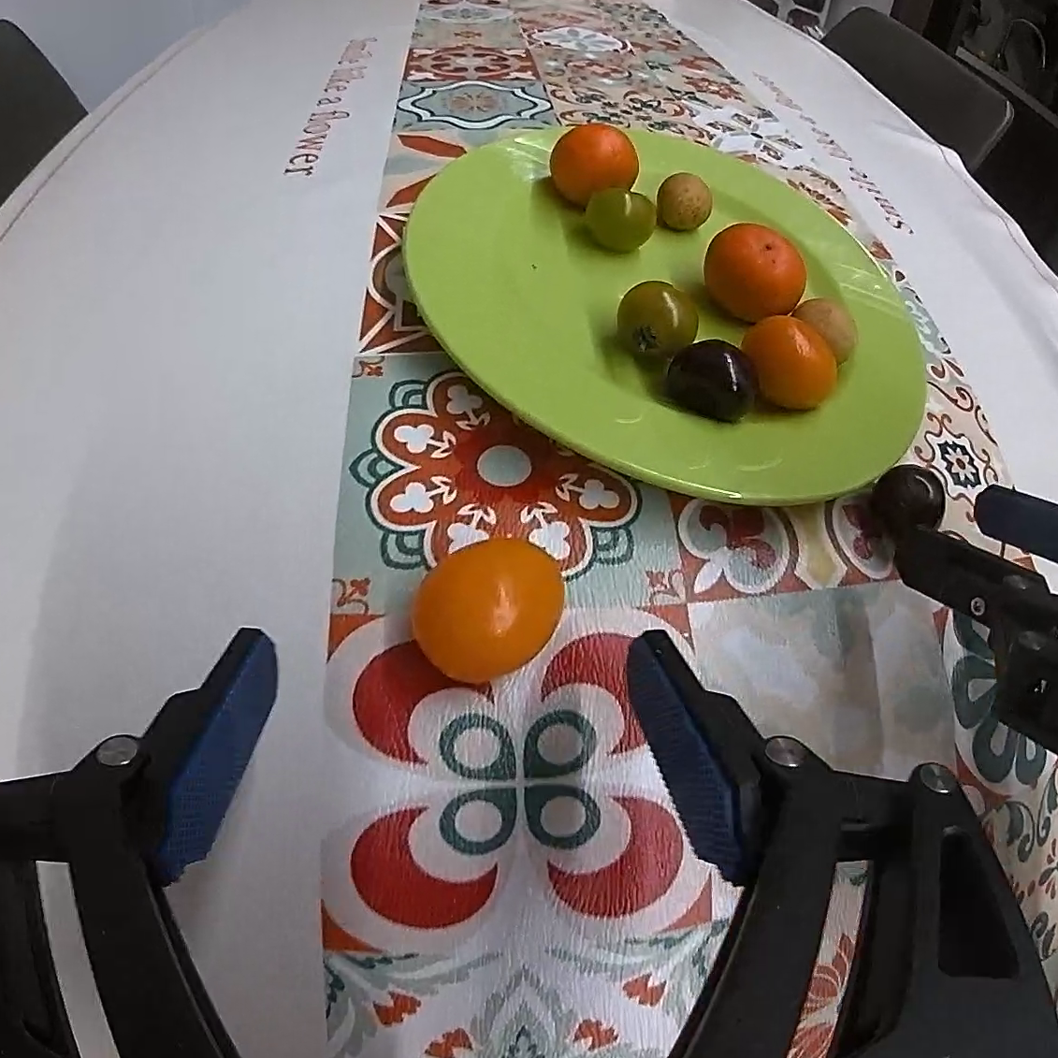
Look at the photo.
<question>how far away is the dark plum from the camera in this shot</question>
<answer>Looks like 14.7cm.</answer>
<question>dist the green plate at column 516, row 292 to the dark plum at column 909, row 497?</question>
<answer>Just about 15.8cm.</answer>
<question>width check, the orange tomato vs 5cm: is it wider</question>
<answer>no</answer>
